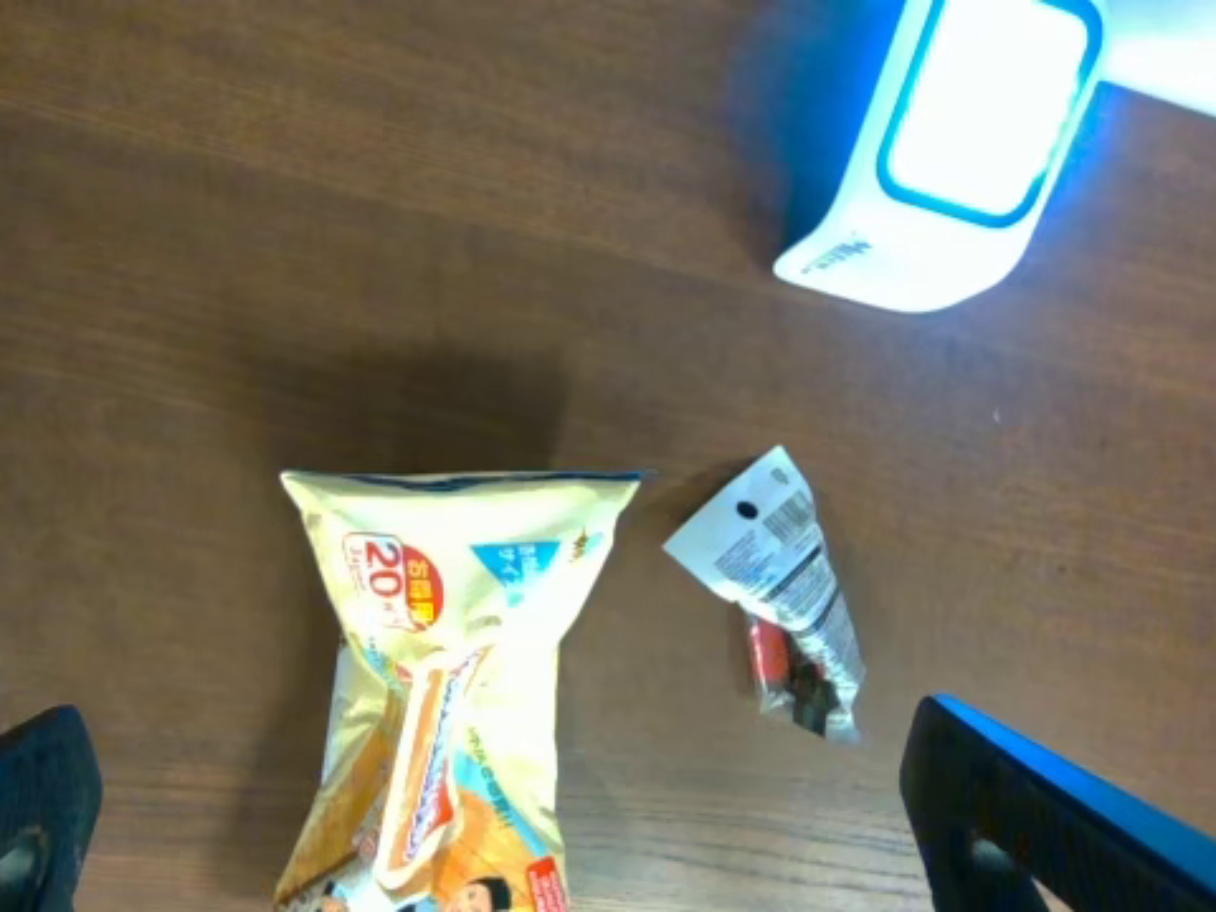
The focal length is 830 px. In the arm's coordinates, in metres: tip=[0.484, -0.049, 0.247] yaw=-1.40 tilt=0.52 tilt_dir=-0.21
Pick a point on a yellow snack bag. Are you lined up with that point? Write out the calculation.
Yellow snack bag: pixel (462, 556)
Where the gripper would land: (389, 571)
Gap right in the picture: about 0.025 m
Gap up in the picture: about 0.005 m
Picture right, in the arm's axes = (cos(yaw), sin(yaw)) = (cos(-1.40), sin(-1.40)) = (0.170, -0.985)
Picture up, in the arm's axes = (-sin(yaw), cos(yaw)) = (0.985, 0.170)
Move = gap right * picture right + gap up * picture up = 0.025 * (0.170, -0.985) + 0.005 * (0.985, 0.170) = (0.009, -0.024) m
Goal = tip + move = (0.484, -0.049) + (0.009, -0.024) = (0.493, -0.073) m
Length of the move = sqrt(0.009^2 + (-0.024)^2) = 0.026 m
Lined up (within 0.02 m)? 0.026 >= 0.02, so no
